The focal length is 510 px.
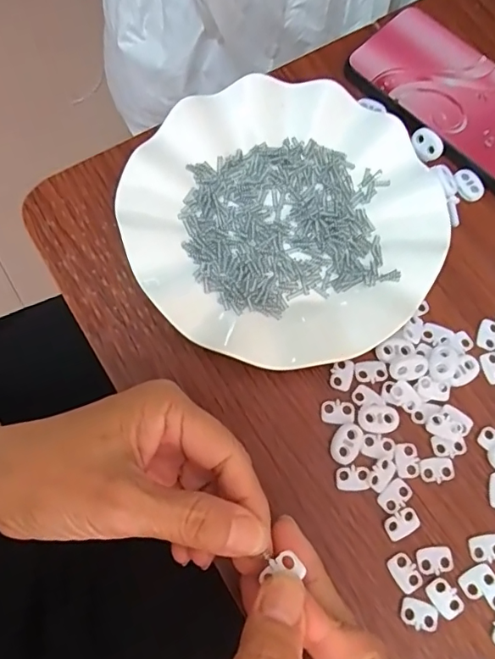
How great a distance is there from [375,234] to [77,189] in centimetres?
19.1

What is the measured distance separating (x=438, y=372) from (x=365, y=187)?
4.90 inches

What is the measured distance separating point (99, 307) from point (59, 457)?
0.125m

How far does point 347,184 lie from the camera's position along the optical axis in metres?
0.325

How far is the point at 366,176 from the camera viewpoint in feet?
1.056

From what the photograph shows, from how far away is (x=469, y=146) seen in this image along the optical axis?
33.4 cm

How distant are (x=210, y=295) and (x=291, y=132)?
12.5 cm

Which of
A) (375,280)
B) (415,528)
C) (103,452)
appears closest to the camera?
(103,452)

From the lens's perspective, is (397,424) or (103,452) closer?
(103,452)

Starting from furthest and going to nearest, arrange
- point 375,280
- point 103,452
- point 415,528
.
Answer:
1. point 375,280
2. point 415,528
3. point 103,452

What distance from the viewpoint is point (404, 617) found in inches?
10.10

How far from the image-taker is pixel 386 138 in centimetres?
32.0

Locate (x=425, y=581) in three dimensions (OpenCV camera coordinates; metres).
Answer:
(0.092, 0.131, 0.262)

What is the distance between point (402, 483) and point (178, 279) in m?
0.168

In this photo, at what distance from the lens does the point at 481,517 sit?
274mm

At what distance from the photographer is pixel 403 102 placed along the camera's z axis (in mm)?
342

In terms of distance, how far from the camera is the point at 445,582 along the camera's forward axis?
0.262 m

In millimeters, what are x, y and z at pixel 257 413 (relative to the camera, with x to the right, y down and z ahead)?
(6, 48, 287)

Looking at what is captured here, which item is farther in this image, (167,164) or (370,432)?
(167,164)

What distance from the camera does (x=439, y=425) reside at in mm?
284

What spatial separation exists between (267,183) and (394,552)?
228mm

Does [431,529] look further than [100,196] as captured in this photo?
No

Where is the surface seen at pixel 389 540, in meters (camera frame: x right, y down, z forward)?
(0.075, 0.112, 0.268)
